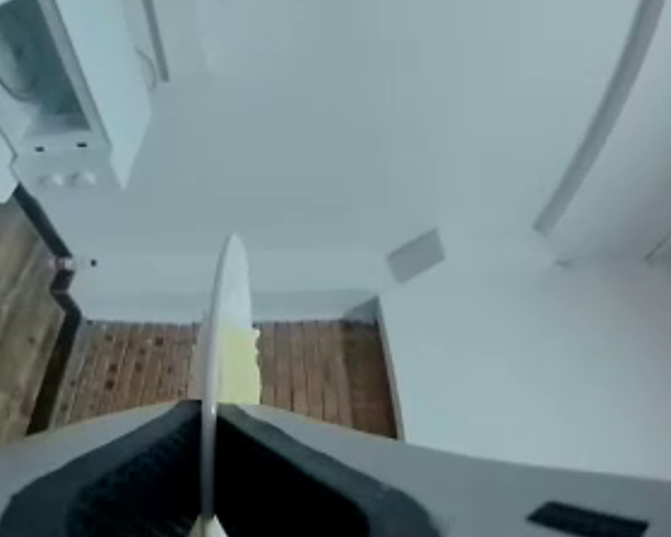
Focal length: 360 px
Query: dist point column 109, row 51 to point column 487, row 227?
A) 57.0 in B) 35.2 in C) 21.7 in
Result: A) 57.0 in
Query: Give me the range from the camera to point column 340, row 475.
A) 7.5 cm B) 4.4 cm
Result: A) 7.5 cm
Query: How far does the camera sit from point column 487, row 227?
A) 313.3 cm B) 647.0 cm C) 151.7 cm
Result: C) 151.7 cm
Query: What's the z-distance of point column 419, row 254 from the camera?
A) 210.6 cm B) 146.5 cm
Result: B) 146.5 cm
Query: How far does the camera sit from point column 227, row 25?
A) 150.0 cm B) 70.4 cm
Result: B) 70.4 cm
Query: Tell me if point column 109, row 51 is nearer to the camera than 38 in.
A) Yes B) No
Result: A) Yes
